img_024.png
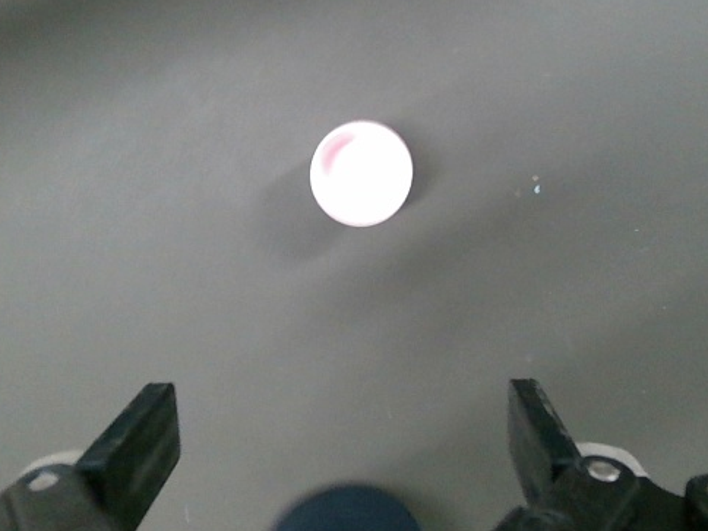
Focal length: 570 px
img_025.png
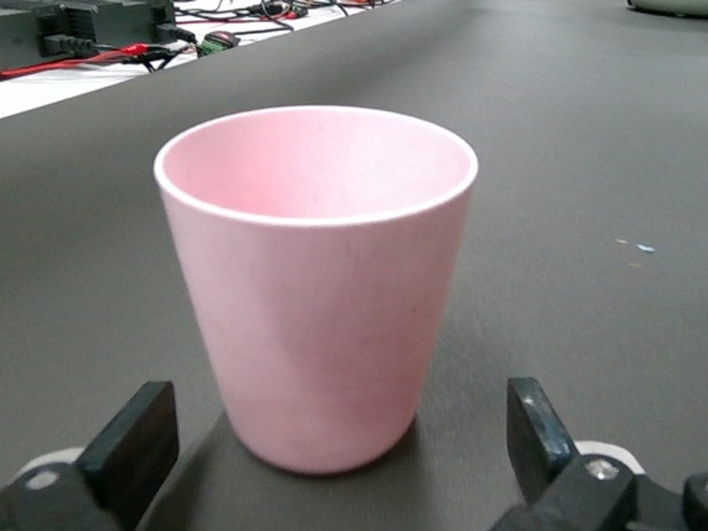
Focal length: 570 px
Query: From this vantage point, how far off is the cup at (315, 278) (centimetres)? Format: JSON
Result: {"value_cm": 11}
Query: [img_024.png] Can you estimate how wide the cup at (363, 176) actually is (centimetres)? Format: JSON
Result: {"value_cm": 8}
